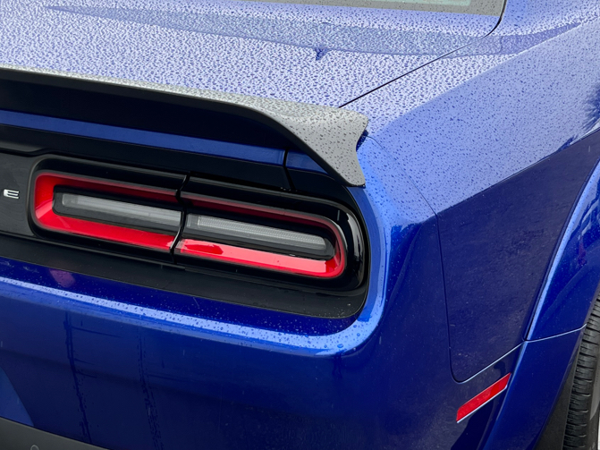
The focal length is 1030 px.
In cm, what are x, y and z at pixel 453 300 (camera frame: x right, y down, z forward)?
(25, 12, 171)

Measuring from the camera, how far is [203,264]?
167 cm

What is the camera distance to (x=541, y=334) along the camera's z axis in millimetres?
2027

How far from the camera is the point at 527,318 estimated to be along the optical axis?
198cm

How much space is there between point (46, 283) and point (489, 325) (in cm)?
78

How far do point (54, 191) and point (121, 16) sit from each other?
2.50 ft

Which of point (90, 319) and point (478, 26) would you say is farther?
point (478, 26)

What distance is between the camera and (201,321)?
5.35ft

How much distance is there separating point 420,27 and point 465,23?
10cm

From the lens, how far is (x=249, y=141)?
1.60m

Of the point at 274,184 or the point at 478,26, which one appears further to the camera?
the point at 478,26

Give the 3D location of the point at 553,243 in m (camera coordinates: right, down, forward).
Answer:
(0.50, 0.04, 2.05)

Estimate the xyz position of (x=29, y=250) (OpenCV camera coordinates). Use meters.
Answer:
(-0.48, 0.04, 1.81)

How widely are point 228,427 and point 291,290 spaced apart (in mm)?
252

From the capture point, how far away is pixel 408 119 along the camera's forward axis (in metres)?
1.72

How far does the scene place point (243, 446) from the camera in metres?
1.68

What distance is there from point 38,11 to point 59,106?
90cm

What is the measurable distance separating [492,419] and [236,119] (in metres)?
0.79

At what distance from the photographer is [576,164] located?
6.94 ft

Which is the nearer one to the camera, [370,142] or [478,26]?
[370,142]

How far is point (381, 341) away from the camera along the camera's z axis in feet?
5.16
